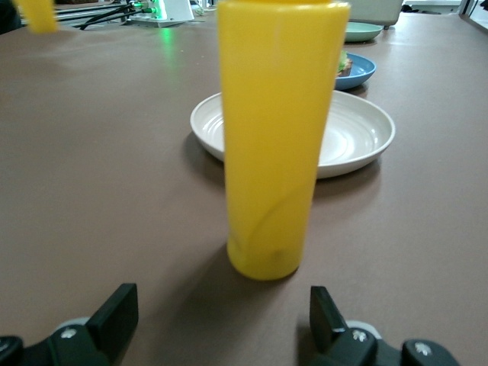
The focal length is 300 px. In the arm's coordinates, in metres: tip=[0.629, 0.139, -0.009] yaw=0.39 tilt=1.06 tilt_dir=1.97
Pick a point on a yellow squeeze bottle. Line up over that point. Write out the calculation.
Yellow squeeze bottle: at (38, 11)
Spot straight below the gripper: (226, 291)
Error right in the image ≈ -0.045 m
Error up in the image ≈ -0.002 m
Image right, in the arm's axes = (cos(yaw), sin(yaw)) = (cos(0.39), sin(0.39)) = (0.925, 0.380)
Image up, in the arm's axes = (-sin(yaw), cos(yaw)) = (-0.380, 0.925)
Move = error right × image right + error up × image up = -0.045 × (0.925, 0.380) + (-0.002) × (-0.380, 0.925) = (-0.041, -0.019) m
Target = tip + move = (0.629, 0.139) + (-0.041, -0.019) = (0.588, 0.120) m
Length of the move = √((-0.041)² + (-0.019)²) = 0.045 m
Lined up to begin with (within 0.02 m)? 0.045 ≥ 0.02, so no
